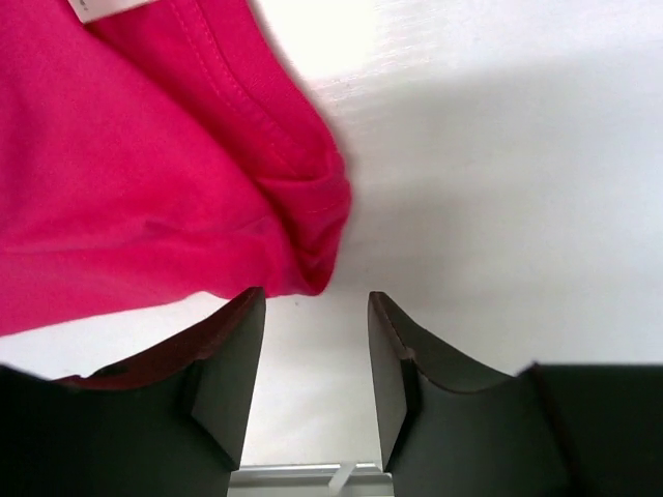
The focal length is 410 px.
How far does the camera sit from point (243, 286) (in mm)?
190

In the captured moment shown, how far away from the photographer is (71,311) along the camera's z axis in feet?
0.72

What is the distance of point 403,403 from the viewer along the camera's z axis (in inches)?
3.21

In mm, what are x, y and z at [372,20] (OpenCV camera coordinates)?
(15, -84, 144)

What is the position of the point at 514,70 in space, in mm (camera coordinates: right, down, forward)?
(67, -68, 148)

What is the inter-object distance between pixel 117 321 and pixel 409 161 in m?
0.18

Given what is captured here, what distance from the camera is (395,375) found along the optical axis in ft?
0.30

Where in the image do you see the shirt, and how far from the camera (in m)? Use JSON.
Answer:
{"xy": [135, 186], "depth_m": 0.171}

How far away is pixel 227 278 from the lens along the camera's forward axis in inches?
7.40

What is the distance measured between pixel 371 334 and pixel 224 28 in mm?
122

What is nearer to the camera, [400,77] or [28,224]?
[400,77]

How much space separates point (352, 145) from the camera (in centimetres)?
16.7

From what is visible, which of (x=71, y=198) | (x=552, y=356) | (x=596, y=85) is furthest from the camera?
(x=552, y=356)

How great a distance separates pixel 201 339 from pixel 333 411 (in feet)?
0.58

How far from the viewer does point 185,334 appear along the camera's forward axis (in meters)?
0.10

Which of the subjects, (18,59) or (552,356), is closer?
(18,59)

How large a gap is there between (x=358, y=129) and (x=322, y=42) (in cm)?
3.5

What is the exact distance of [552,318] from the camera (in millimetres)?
201
